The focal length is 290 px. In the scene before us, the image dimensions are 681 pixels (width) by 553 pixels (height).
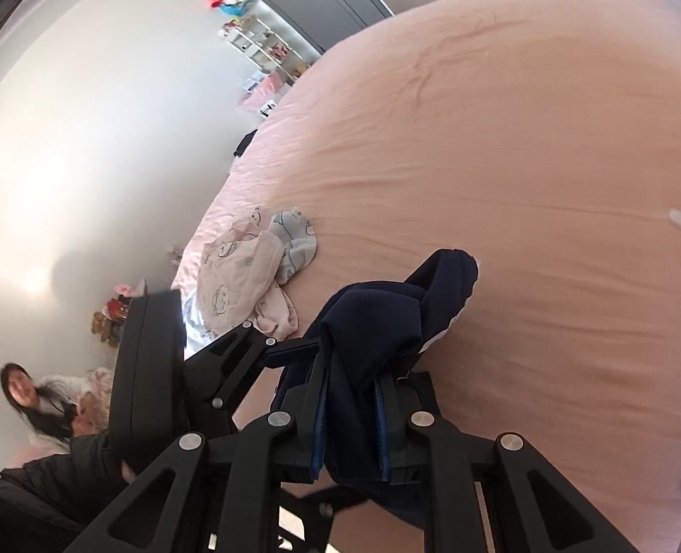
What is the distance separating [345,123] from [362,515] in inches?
24.51

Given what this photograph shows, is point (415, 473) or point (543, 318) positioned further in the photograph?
point (543, 318)

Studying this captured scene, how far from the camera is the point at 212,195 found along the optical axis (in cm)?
199.3

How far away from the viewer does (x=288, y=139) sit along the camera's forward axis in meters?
0.70

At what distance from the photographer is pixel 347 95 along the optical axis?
0.61m

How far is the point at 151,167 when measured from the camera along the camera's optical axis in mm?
1652

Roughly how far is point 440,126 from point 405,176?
0.326ft

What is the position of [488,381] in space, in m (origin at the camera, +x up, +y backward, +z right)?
(-0.078, -0.189, 0.111)

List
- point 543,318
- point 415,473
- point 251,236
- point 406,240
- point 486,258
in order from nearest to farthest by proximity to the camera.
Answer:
1. point 415,473
2. point 543,318
3. point 486,258
4. point 406,240
5. point 251,236

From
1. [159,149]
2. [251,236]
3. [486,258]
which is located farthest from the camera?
[159,149]

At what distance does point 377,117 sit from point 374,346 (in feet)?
1.55

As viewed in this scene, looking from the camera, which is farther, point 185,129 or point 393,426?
point 185,129

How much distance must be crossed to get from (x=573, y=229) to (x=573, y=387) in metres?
0.13

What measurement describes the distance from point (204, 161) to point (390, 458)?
2307 mm

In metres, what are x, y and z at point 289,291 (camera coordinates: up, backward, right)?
(-0.020, -0.394, -0.069)

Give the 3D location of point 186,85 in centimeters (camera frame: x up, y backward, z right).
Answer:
(149.1, -168.3, -122.1)

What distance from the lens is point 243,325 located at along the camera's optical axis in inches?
8.28

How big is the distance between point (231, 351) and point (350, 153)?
1.284 ft

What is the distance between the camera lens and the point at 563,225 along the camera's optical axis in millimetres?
194

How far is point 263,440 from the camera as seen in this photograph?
67mm

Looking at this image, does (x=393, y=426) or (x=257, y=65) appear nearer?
(x=393, y=426)

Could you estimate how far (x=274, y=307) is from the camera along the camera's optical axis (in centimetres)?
37.3

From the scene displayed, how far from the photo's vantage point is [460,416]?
18.9 centimetres
